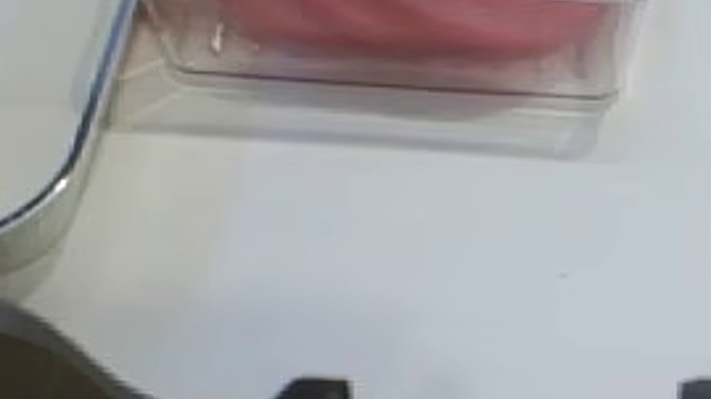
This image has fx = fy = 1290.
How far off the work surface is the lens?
The camera is at 10.1 in.
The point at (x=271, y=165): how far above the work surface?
It's 0.0 in up.
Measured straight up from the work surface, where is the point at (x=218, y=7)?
It's 0.9 in up.
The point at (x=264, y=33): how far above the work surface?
Its height is 0.6 in.
